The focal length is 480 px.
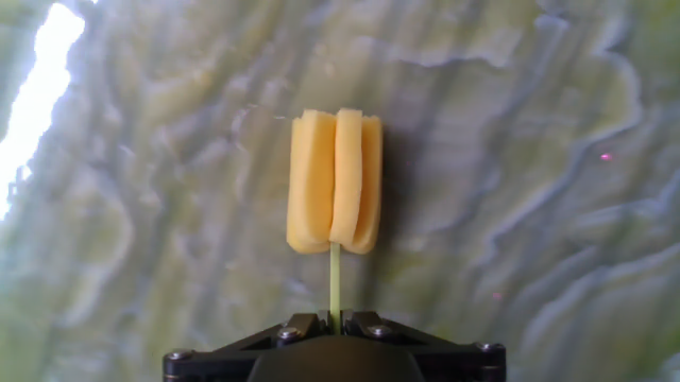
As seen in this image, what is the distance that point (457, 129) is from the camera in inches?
10.65

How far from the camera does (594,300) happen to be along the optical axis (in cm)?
27.1

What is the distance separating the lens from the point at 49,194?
28.5cm

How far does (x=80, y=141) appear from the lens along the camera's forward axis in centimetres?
28.2

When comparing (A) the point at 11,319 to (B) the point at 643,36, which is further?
(A) the point at 11,319

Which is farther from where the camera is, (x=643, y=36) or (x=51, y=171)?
(x=51, y=171)

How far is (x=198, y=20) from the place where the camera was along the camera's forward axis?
0.28 m

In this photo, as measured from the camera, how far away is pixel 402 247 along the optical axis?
0.28 meters

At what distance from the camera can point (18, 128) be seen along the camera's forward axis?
0.931 feet

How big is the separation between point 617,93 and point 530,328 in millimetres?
139

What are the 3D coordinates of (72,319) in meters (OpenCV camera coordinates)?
(-0.161, 0.080, 0.288)

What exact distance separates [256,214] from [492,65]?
0.16 m

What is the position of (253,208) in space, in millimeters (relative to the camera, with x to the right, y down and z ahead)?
(-52, 13, 279)

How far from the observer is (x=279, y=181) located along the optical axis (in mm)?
277

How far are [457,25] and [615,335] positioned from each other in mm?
195

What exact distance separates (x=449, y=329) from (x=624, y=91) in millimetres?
164

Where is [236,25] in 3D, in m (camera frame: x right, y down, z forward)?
(-0.061, -0.091, 0.274)

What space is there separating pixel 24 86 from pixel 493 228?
284 millimetres

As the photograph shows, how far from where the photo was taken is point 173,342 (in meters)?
0.28

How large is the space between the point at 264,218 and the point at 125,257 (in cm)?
8.5

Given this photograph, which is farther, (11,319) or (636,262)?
(11,319)
